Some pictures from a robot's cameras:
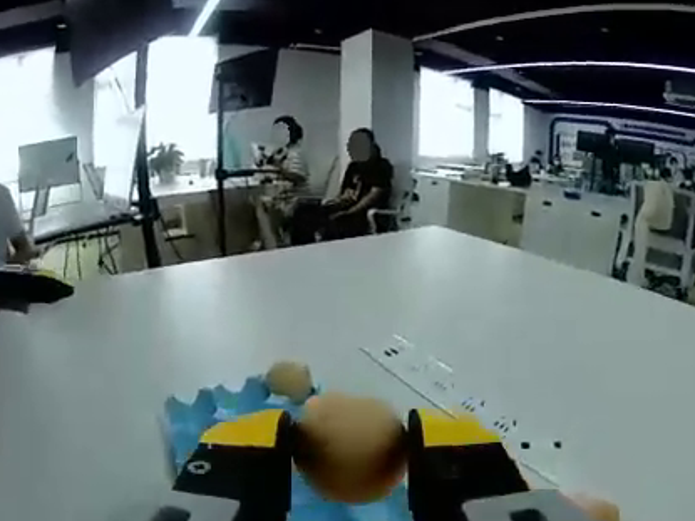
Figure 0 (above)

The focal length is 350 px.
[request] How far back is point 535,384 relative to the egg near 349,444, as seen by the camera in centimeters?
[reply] Something like 23.9 cm.
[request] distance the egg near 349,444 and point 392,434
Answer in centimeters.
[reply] I'd say 1.5 cm.
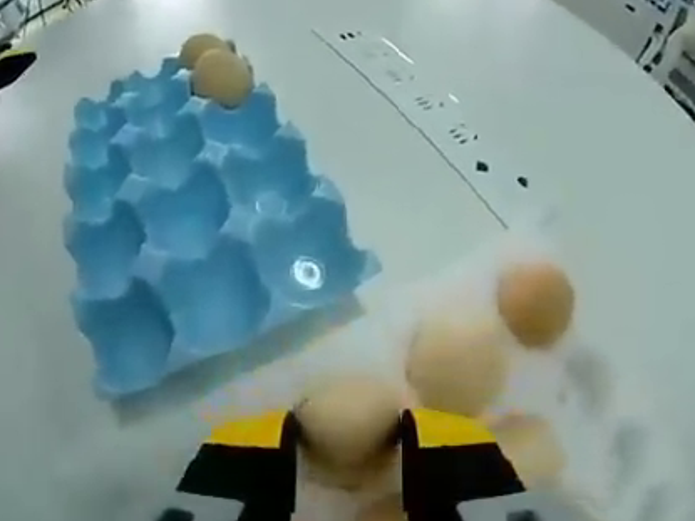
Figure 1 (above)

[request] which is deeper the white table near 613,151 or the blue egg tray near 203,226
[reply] It would be the white table.
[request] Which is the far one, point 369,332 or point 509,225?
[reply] That's point 509,225.
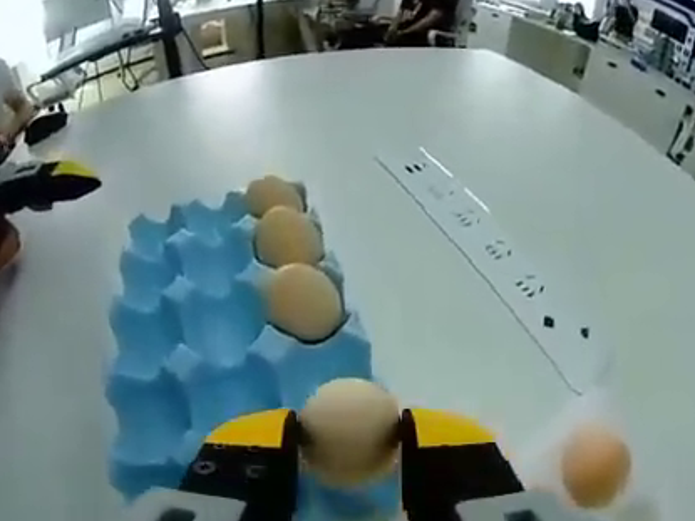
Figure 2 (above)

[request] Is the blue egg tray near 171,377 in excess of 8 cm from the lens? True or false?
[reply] True.
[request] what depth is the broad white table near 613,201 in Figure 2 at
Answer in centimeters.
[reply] That's 33.8 cm.
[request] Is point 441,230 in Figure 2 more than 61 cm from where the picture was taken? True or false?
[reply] False.
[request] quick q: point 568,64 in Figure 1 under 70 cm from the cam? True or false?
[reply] True.
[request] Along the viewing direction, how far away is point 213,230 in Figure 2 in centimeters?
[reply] It's roughly 24.2 cm from the lens.
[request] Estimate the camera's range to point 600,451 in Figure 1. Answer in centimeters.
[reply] Looks like 12.2 cm.
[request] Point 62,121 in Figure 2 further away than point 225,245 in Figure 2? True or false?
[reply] True.
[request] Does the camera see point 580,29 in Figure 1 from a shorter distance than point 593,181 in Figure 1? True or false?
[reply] False.
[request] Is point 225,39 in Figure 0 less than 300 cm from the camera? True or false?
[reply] False.
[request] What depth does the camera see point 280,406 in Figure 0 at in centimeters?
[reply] Roughly 27.1 cm.
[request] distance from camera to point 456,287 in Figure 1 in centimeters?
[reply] Its depth is about 18.8 cm.
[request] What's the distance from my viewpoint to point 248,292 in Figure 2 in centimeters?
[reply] It's about 19.5 cm away.
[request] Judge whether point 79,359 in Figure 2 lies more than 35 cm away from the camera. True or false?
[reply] False.
